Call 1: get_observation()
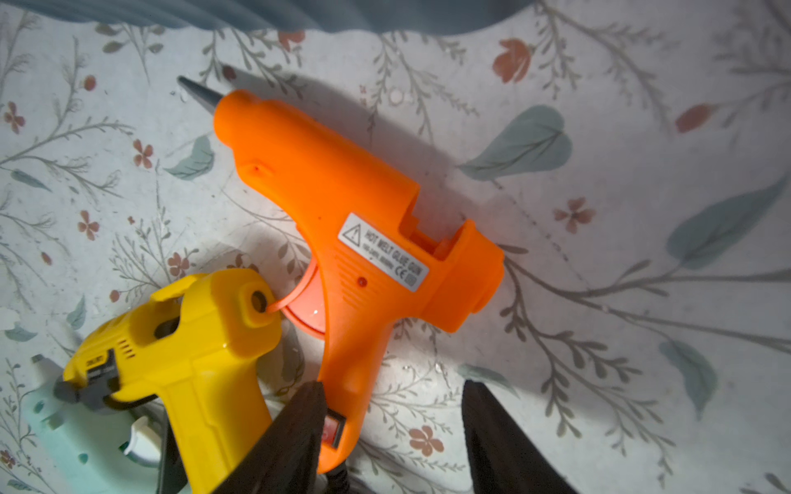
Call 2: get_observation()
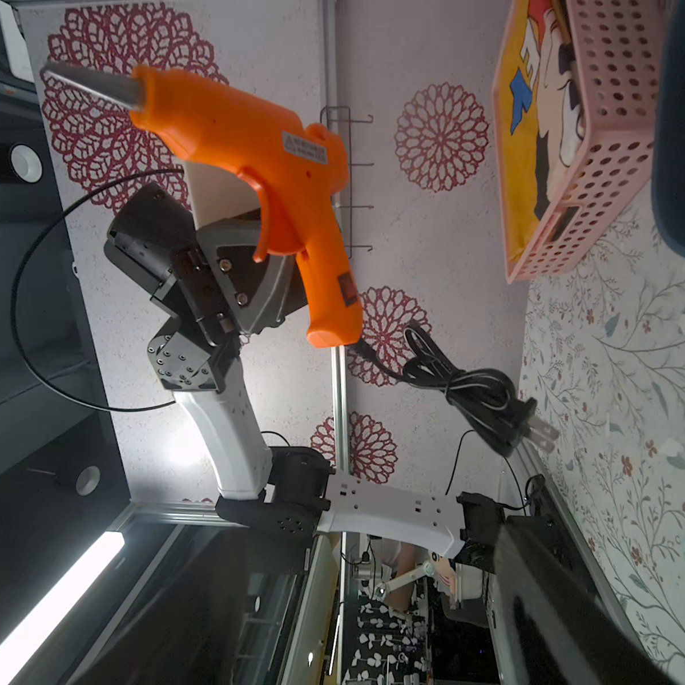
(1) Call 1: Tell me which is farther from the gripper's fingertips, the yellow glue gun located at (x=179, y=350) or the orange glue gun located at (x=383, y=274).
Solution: yellow glue gun
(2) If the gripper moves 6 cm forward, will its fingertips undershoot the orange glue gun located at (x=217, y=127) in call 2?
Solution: Yes.
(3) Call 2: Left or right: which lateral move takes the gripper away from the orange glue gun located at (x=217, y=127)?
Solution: right
